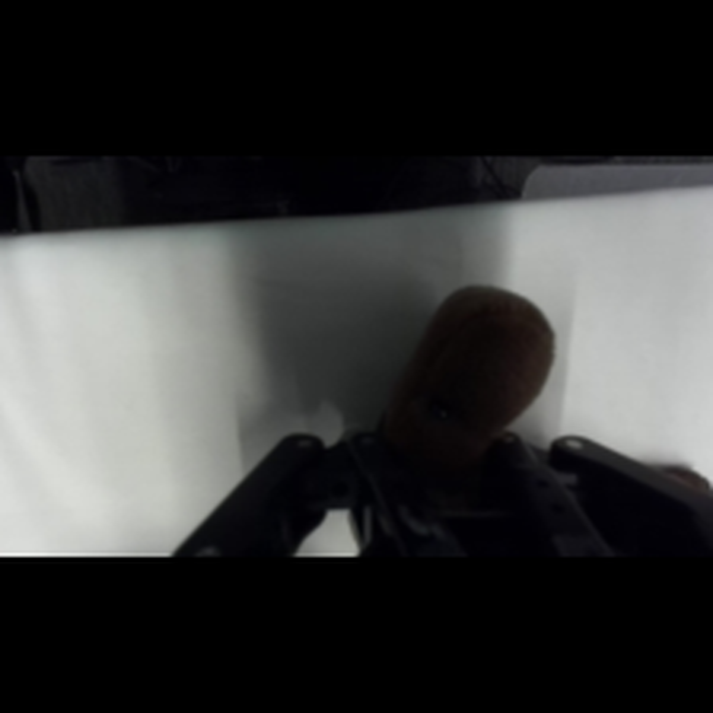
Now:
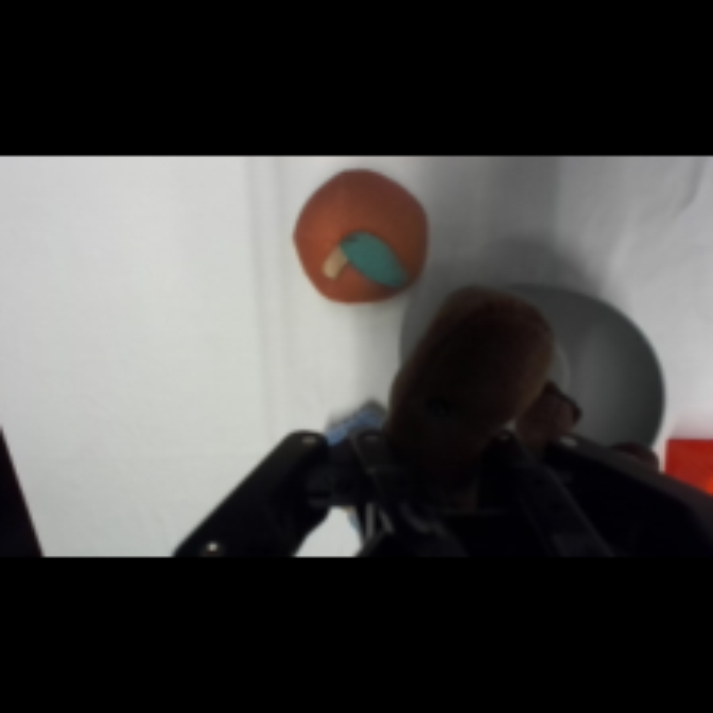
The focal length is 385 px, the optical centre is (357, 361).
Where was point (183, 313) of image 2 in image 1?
out of view
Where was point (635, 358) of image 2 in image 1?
out of view
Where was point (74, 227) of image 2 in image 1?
out of view
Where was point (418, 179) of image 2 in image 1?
out of view
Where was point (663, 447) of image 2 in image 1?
out of view
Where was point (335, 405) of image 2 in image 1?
out of view
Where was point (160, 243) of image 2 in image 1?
out of view
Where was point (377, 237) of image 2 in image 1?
out of view
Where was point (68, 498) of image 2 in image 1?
out of view
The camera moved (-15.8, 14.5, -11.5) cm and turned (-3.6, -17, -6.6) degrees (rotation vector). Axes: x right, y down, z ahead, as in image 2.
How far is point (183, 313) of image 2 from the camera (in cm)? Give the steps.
Same point in image 1: out of view, so can't triangulate
Depth ~ 37.1 cm
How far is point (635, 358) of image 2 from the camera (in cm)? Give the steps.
Same point in image 1: out of view, so can't triangulate
Depth ~ 25.1 cm
